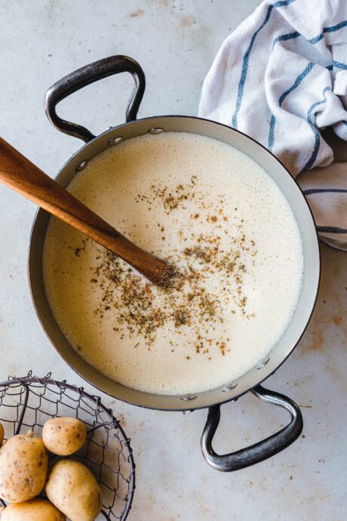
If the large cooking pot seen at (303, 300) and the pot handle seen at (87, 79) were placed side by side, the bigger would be the large cooking pot.
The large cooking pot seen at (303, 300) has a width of twenty-eight centimetres.
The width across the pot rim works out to twenty-eight centimetres.
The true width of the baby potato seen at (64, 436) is four centimetres.
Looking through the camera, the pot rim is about eighty-five centimetres away.
